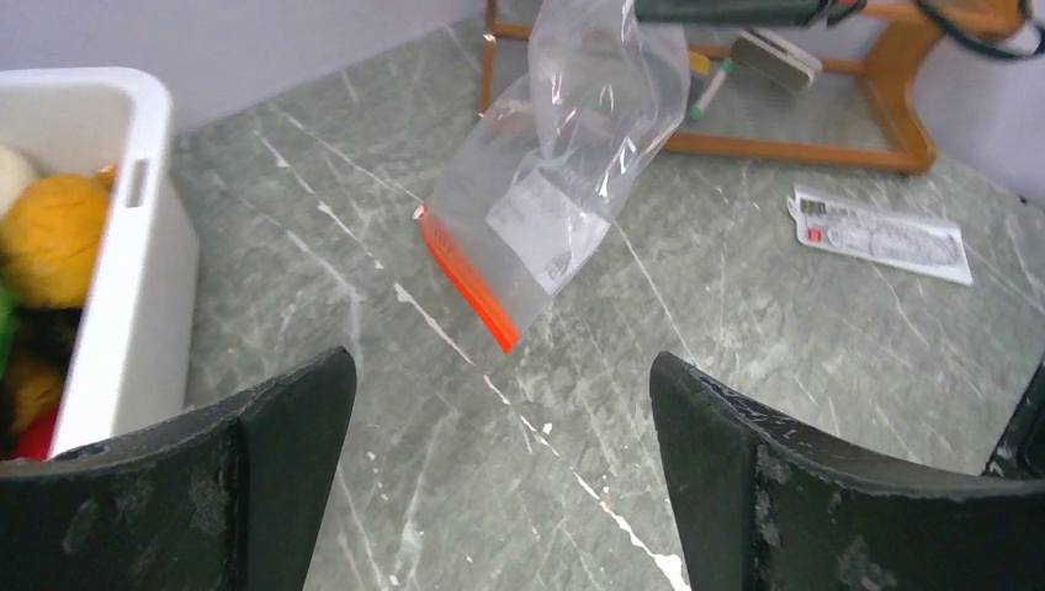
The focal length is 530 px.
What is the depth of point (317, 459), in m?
0.12
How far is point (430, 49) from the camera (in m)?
0.63
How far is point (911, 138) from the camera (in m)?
0.59
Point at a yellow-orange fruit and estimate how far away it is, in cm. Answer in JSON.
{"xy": [52, 224], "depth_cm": 30.3}
